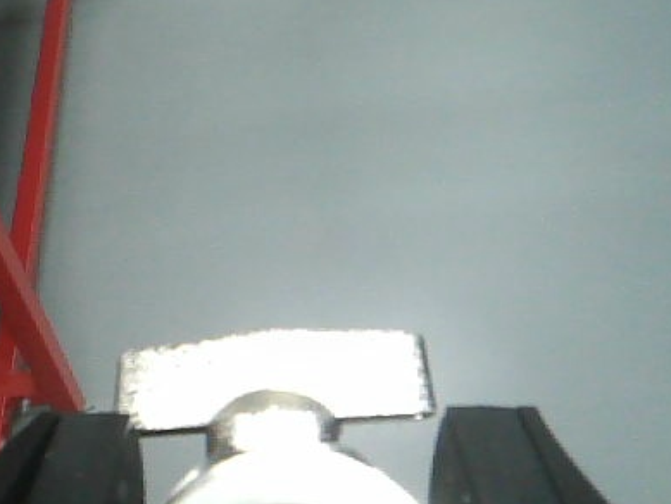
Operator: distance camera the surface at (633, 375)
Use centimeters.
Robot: 139.1
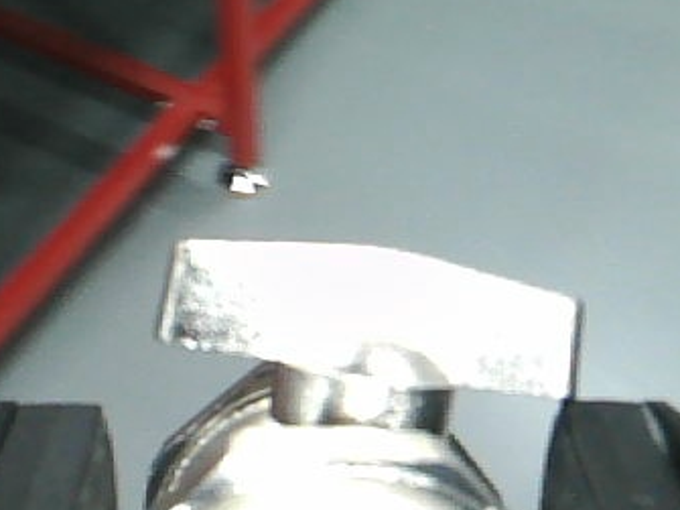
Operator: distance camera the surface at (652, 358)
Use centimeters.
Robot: 142.6
